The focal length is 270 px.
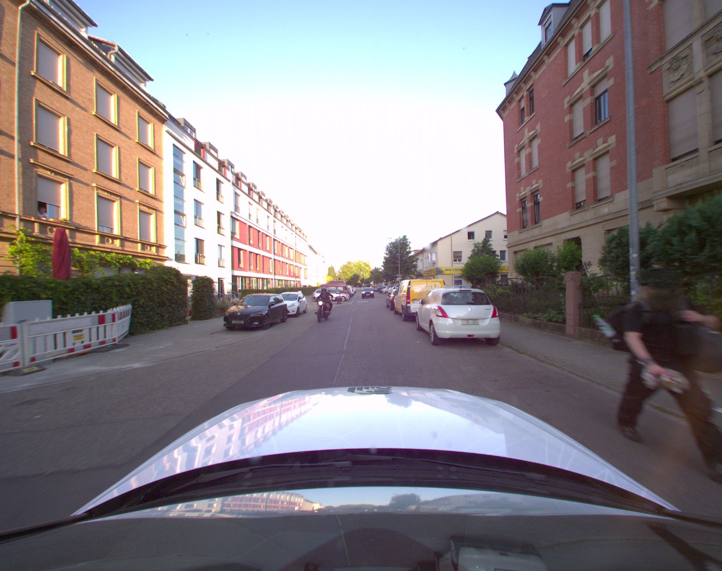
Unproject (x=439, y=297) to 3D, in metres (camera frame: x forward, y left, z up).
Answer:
(7.19, -1.95, -0.36)

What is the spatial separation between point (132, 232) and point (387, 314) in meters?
18.0

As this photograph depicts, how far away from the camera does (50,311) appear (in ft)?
22.9

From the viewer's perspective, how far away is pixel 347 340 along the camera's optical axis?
7.74m

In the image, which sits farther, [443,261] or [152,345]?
[443,261]

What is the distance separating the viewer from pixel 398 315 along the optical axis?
14.3 m

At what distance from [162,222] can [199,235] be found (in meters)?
4.49

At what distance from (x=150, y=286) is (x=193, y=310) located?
22.1 feet

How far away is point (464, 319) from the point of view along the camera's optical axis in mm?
6634

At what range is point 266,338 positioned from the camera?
360 inches

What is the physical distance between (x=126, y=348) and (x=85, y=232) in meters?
12.2

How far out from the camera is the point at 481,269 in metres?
12.2

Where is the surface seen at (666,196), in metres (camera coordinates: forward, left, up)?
(9.21, -10.22, 2.93)

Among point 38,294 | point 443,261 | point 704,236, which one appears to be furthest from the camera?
point 443,261

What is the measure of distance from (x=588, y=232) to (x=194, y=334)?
18579mm

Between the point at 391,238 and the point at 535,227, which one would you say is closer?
the point at 535,227

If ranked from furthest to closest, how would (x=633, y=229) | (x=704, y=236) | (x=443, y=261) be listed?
(x=443, y=261), (x=633, y=229), (x=704, y=236)

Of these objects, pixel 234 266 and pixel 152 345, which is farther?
pixel 234 266

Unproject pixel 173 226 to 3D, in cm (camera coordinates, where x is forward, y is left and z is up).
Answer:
(2202, 1569, 458)

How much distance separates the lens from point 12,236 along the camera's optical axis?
38.7ft

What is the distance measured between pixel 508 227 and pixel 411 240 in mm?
22518

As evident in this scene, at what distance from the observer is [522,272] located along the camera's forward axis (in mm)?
9163

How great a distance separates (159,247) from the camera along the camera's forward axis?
20.6 meters
